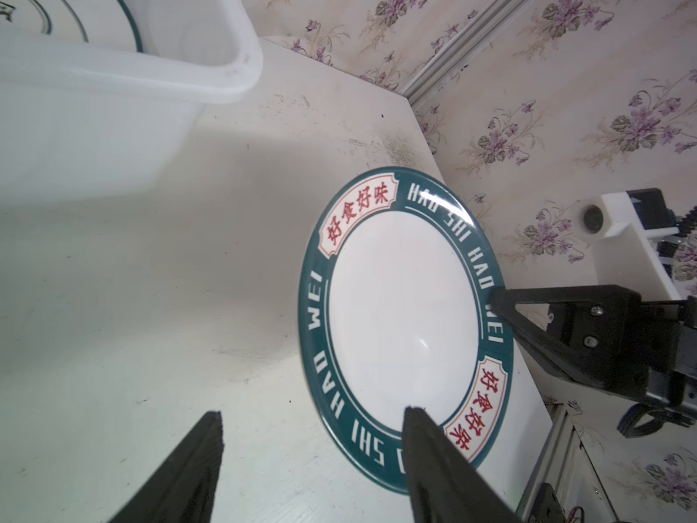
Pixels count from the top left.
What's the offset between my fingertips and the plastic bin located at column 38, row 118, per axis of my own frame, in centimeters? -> 11.9 left, 8.1 up, 7.5 forward
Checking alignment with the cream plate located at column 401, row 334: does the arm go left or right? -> right
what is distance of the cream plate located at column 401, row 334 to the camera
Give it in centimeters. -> 18.8
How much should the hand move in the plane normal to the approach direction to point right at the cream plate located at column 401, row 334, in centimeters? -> 5.4 right, 3.8 down
